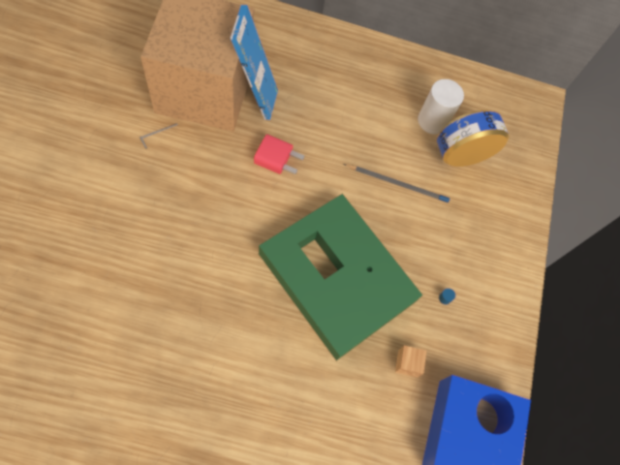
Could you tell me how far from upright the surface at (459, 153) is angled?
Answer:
0°
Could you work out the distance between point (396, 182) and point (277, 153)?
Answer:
0.15 metres
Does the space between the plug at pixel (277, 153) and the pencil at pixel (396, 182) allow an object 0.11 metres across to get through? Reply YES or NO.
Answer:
NO
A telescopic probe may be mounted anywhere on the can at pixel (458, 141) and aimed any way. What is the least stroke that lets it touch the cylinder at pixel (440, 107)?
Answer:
0.02 metres
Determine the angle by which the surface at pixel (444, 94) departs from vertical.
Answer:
90°
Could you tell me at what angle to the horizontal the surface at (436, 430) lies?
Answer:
89°
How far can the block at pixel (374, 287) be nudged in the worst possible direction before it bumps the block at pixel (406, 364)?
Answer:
0.03 metres
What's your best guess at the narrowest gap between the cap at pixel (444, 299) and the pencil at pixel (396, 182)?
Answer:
0.12 metres
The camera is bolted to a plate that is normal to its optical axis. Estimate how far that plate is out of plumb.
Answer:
67°
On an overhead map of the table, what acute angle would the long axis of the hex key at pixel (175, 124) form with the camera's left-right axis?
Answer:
29°
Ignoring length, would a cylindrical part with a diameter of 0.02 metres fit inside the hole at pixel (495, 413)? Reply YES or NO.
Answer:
YES
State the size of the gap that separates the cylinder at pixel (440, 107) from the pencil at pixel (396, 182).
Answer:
0.09 metres
